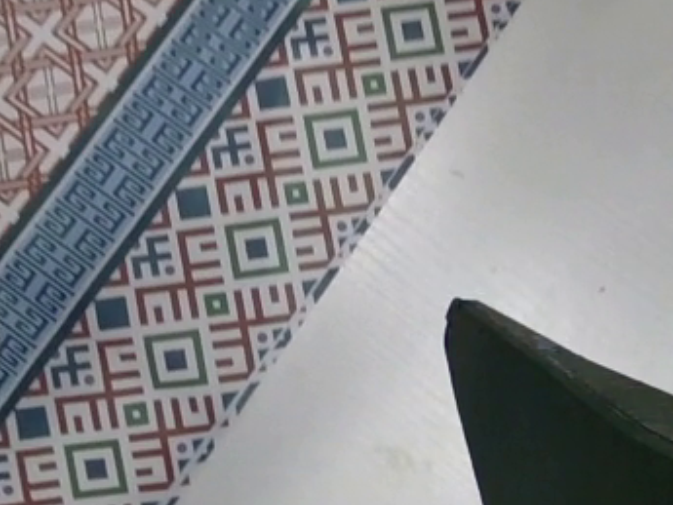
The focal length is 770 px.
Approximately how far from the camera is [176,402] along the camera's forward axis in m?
0.342

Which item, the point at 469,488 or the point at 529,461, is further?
the point at 469,488

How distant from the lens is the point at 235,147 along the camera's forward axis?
1.137 ft

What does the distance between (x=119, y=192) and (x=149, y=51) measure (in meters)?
0.066

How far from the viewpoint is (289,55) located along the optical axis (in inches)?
13.78

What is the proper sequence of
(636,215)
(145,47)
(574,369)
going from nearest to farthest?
1. (574,369)
2. (145,47)
3. (636,215)

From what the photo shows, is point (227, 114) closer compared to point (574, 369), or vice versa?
point (574, 369)

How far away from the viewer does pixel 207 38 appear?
1.133 ft

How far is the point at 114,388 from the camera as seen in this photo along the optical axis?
0.338 meters

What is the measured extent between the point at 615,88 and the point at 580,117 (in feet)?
0.071

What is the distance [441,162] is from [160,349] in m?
0.154

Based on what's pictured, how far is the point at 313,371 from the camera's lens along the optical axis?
351 millimetres

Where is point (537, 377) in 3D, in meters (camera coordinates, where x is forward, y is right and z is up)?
(0.110, 0.027, -0.017)

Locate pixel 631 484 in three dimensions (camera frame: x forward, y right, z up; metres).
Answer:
(0.087, 0.031, -0.025)

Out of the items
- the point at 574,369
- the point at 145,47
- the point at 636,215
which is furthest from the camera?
the point at 636,215

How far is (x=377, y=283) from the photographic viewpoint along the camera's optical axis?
0.356m

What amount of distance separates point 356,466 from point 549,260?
0.423ft

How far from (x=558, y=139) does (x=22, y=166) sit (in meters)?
0.247

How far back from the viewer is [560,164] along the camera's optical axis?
0.368m

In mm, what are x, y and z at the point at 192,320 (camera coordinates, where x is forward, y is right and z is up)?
(343, -66, -31)

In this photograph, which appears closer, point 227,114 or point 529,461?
point 529,461

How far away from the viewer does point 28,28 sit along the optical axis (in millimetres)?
333

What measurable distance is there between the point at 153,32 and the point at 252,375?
164 millimetres
